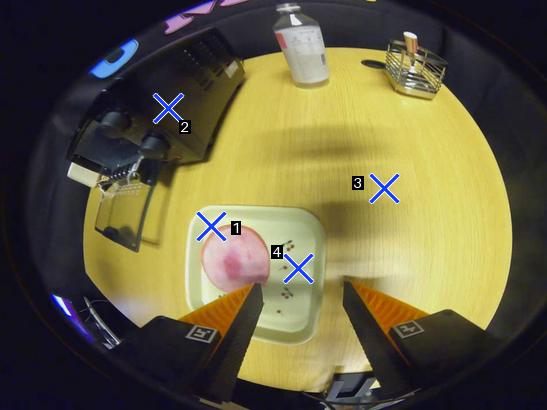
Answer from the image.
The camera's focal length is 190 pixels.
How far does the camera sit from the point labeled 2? ~5.9 in
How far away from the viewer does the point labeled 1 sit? ~8.3 in
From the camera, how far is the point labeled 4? ~6.6 in
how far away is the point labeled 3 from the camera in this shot ~6.3 in
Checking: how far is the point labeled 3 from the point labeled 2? ~9.7 in
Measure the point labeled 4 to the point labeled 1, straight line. ~4.5 in
